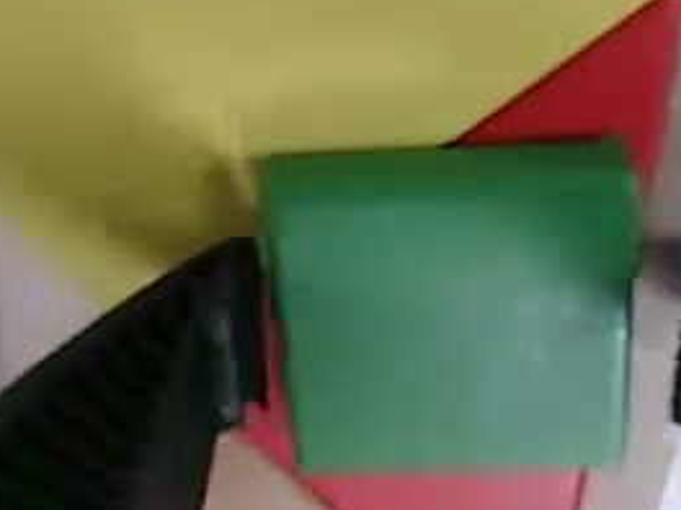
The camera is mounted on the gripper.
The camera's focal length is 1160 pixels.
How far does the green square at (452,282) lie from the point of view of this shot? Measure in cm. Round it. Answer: ~12 centimeters
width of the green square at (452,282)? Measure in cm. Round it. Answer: ~4 centimeters
